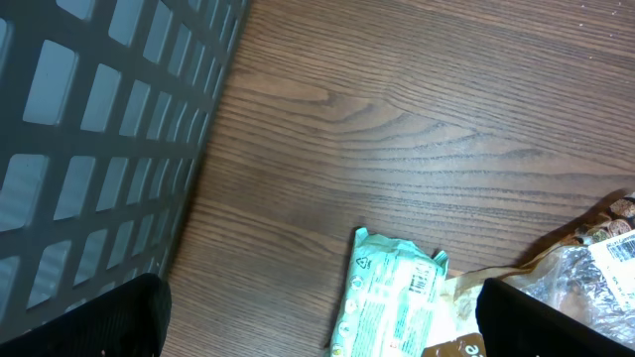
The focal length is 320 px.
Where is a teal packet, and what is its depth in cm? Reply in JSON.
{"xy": [395, 278], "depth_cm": 25.7}
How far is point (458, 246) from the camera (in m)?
0.28
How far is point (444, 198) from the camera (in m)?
0.28
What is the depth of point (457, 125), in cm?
27.4
